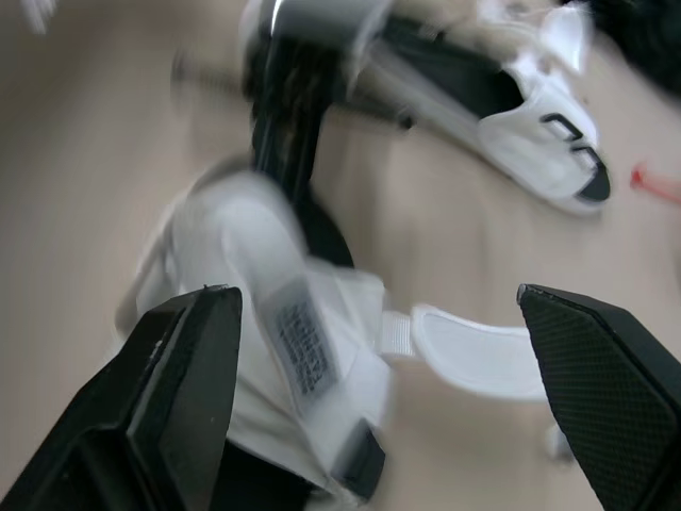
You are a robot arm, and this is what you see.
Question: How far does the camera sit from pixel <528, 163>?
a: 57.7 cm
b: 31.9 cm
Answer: b: 31.9 cm

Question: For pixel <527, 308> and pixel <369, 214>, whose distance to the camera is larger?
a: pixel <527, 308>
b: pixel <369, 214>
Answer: b: pixel <369, 214>

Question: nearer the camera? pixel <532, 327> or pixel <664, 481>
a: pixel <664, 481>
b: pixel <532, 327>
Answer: a: pixel <664, 481>

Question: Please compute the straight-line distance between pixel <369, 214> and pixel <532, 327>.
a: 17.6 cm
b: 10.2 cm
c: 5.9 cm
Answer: a: 17.6 cm

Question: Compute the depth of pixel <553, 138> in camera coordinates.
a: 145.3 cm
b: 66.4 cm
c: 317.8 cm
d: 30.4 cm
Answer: d: 30.4 cm

